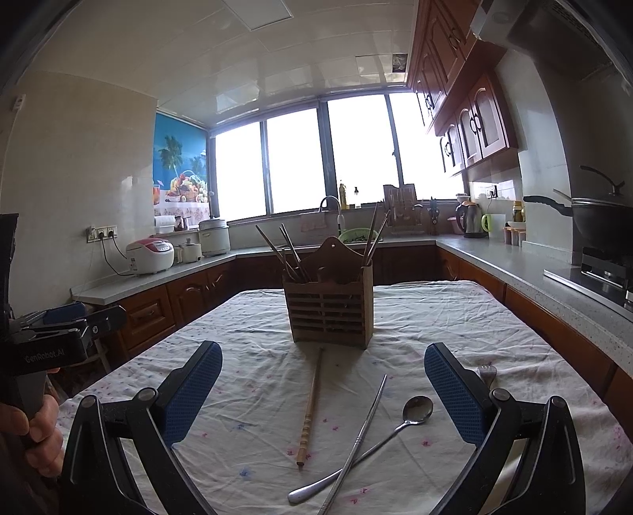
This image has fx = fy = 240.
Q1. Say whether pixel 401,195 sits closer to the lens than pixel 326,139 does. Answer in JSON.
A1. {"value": true}

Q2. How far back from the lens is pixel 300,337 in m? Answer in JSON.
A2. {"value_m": 0.44}

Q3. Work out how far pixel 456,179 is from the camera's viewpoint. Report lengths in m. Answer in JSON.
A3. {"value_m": 1.91}

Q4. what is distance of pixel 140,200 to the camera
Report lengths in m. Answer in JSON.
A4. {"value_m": 1.40}

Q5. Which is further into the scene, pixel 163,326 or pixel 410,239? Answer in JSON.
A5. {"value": "pixel 410,239"}

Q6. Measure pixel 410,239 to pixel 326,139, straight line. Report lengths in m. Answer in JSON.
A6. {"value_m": 1.33}

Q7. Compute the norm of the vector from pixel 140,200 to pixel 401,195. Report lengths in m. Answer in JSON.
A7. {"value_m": 2.01}

